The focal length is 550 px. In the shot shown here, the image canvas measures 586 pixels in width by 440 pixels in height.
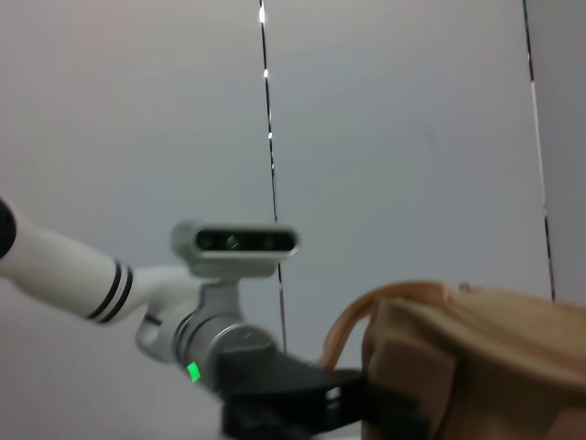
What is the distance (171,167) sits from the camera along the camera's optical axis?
79.3cm

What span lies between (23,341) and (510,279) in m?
0.696

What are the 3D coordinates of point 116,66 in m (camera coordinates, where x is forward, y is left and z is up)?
(0.791, 0.258, 0.219)

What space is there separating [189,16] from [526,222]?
581mm

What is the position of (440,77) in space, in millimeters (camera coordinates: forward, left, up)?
(840, -213, 217)

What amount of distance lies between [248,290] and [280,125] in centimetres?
24.6

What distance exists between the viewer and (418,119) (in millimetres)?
832

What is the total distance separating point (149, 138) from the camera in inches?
31.16

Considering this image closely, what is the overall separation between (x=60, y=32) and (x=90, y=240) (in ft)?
0.965

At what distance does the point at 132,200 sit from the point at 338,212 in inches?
11.62

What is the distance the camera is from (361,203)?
2.681 feet

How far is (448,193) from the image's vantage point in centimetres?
82.8

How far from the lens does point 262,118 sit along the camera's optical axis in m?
0.810

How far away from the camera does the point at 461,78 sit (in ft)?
2.768

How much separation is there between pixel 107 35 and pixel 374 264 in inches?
19.83

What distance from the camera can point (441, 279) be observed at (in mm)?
823

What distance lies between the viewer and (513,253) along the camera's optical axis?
0.834 m

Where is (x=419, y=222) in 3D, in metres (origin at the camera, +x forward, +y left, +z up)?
(0.823, -0.179, -0.001)
